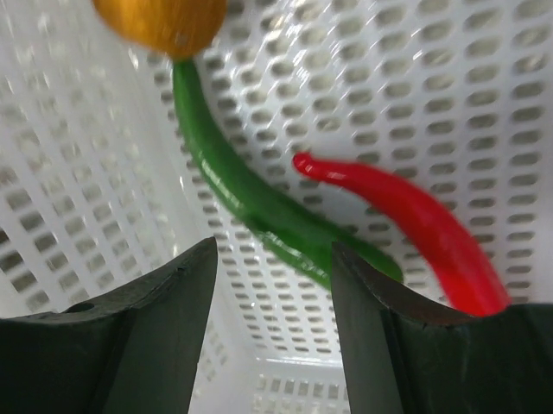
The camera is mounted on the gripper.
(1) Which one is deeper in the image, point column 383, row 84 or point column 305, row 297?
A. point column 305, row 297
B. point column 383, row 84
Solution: A
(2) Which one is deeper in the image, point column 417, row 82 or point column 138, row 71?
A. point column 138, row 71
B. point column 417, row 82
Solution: A
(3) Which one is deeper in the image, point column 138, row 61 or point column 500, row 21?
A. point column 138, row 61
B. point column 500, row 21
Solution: A
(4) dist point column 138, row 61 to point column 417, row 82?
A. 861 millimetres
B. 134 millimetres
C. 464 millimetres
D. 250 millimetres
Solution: B
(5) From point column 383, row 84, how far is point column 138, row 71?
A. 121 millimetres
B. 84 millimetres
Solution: A
